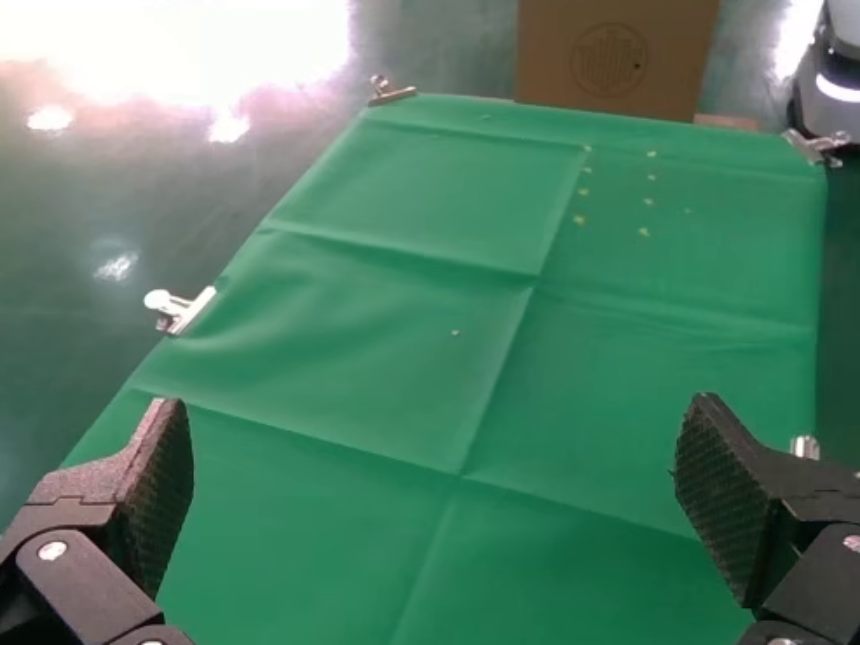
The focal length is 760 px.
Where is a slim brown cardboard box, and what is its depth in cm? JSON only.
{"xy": [614, 6], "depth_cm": 145.9}
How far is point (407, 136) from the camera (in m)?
0.982
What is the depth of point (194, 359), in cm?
71.6
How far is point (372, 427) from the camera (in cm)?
66.1
